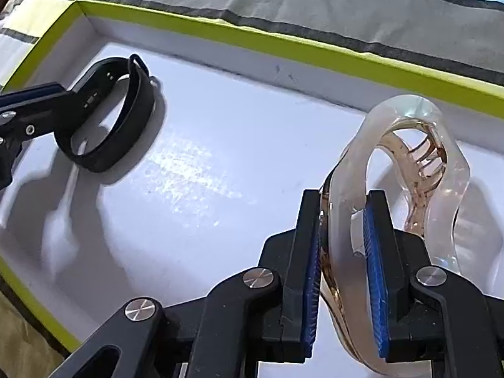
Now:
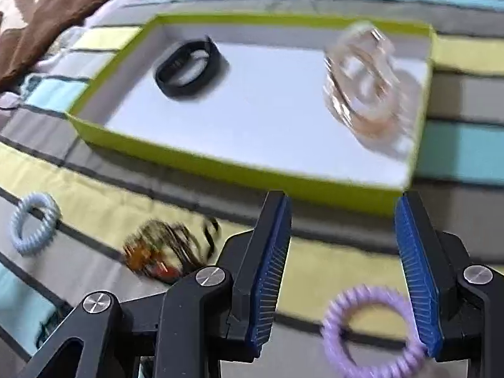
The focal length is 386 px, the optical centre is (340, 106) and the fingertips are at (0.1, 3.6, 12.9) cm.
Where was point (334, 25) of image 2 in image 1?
[349, 63]
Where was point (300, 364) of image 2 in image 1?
out of view
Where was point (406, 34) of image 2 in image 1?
[494, 116]
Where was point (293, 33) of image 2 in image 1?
[269, 62]
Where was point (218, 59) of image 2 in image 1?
[150, 91]
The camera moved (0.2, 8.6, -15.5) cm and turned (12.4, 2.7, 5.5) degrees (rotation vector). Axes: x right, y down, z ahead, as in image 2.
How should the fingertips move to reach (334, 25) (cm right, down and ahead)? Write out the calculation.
Match in image 1: (349, 63)
Lens distortion: small
Without the rotation = (349, 63) rotated by (-12.4, -2.7, -5.5) degrees = (331, 147)
Disparity in y = 147 − 25 = 122 px
Pixels from centre = 147 − 106 = 41 px
Depth = (focal length × move down − pixels from centre × move ahead) / disparity = (386 × 8.6 − 41 × (-15.5)) / 122 = (3319.6 − (-635.5)) / 122 = 3955.1 / 122 = 32.4 cm
Right of the camera = (x − centre x) × depth / focal length = (334 − 340) × 32.4 / 386 = -0.5 cm
Down from the camera = (y − centre y) × depth / focal length = (25 − 106) × 32.4 / 386 = -6.8 cm
Offset = (right, down, depth) − fingertips = (-0.5, -6.8, 32.4) − (0.1, 3.6, 12.9) = (-0.6, -10.4, 19.5) cm
Would closing now pinch that exact spot? no
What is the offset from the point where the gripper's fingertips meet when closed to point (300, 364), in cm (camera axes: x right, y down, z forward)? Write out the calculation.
Match in image 1: out of view, so can't triangulate
Depth by eye ≈ 15.9 cm
Right of the camera ≈ -2.0 cm
Down from the camera ≈ 12.8 cm
Offset = (right, down, depth) − fingertips = (-2.0, 12.8, 15.9) − (0.1, 3.6, 12.9) = (-2.1, 9.2, 3.0) cm
Would closing now pinch that exact spot? no
